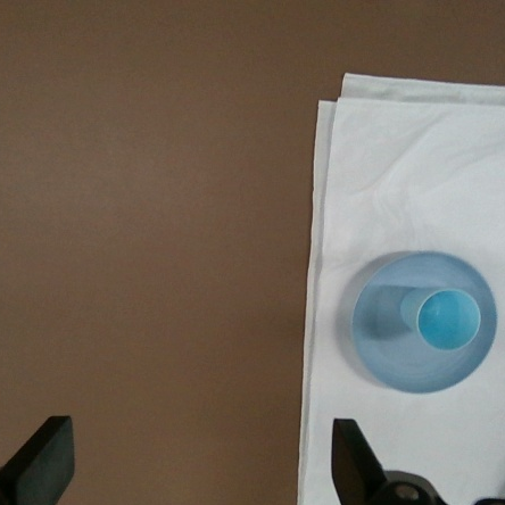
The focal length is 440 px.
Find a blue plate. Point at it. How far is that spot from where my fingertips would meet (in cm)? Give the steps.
Where the fingertips would meet: pixel (202, 444), depth ~ 16.4 cm
Blue plate: pixel (391, 349), depth ~ 61.6 cm
Ahead = object depth - fingertip depth = 61.6 - 16.4 = 45.2 cm
Right of the fingertips ~ 23.7 cm
Down from the fingertips ~ 3.9 cm
Total distance = sqrt(ahead**2 + right**2 + down**2) = sqrt(45.2**2 + 23.7**2 + 3.9**2) = 51.2 cm
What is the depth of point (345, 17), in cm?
56.9
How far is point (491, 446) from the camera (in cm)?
64.1
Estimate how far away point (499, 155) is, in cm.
58.8
